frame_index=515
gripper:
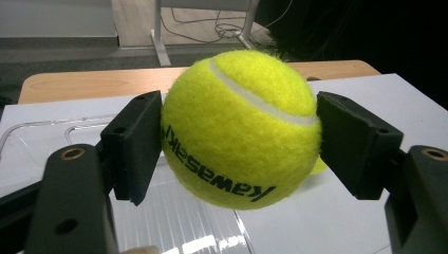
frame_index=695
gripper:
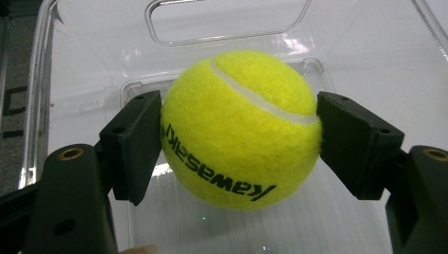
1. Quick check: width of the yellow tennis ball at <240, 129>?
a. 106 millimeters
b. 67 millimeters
b
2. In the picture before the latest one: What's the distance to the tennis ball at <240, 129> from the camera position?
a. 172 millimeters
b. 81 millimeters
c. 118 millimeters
b
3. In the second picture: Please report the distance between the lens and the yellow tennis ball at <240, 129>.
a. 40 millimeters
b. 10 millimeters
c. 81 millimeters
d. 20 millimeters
c
